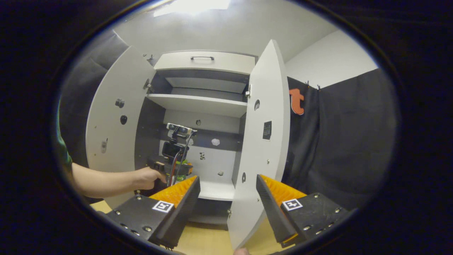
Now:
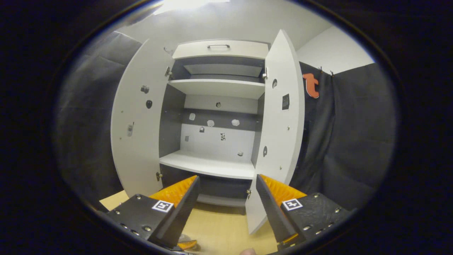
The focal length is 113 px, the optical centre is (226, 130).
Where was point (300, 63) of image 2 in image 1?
[288, 78]
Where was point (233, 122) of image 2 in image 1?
[213, 141]
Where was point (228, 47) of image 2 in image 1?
[212, 59]
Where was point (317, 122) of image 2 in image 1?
[302, 138]
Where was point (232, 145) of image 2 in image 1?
[212, 164]
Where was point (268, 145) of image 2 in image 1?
[246, 172]
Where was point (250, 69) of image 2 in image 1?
[233, 85]
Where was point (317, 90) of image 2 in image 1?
[302, 107]
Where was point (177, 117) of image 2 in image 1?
[155, 134]
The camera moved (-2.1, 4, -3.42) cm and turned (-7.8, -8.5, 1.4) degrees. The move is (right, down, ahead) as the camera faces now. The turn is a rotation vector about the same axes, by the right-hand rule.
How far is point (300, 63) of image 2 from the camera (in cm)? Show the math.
Match in image 1: (288, 78)
Lens distortion: too large to triangulate
Estimated depth ≈ 73.1 cm
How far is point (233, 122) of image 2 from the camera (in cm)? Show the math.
Match in image 1: (213, 141)
Lens distortion: small
Corrected for the turn = (213, 141) rotated by (7.8, 8.5, -1.4) degrees = (230, 126)
Shift in y = 126 - 122 = 4 px, too small to triangulate
Estimated depth ≈ 71.1 cm
